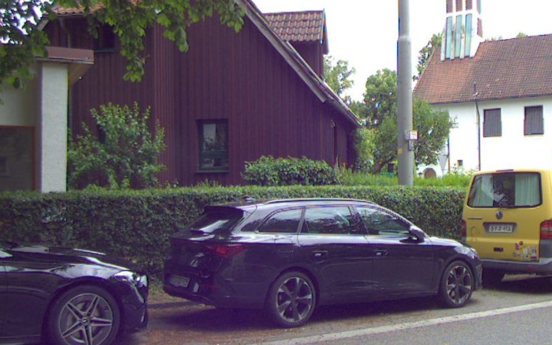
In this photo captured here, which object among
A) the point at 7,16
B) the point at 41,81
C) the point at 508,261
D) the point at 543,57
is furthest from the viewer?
the point at 543,57

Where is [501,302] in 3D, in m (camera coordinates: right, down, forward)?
(3.07, 1.70, 9.04)

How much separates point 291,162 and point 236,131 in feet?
6.88

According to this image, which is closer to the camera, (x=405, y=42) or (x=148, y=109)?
(x=405, y=42)

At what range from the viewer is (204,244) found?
7.53 m

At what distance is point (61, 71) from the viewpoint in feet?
45.6

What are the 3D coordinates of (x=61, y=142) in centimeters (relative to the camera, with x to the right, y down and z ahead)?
(-544, -73, 1731)

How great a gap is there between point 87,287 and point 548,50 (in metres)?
55.3

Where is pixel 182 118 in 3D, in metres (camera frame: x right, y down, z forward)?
(-2.50, -1.40, 18.30)

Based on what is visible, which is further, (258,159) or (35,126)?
(258,159)

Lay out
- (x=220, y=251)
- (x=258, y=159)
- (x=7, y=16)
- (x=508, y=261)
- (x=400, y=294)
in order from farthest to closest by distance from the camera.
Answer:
(x=258, y=159) → (x=508, y=261) → (x=400, y=294) → (x=7, y=16) → (x=220, y=251)

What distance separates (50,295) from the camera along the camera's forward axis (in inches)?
243

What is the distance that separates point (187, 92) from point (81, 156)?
3617 millimetres

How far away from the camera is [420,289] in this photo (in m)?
8.99

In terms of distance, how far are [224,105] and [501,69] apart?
42744 millimetres

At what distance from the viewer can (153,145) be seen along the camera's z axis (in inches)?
622

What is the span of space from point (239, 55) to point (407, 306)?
10.6 metres

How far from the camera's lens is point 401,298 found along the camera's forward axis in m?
9.41

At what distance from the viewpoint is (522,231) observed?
10.5m

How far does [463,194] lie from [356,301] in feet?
11.5

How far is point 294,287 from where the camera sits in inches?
303

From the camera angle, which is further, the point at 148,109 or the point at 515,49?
the point at 515,49

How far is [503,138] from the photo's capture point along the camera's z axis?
176ft
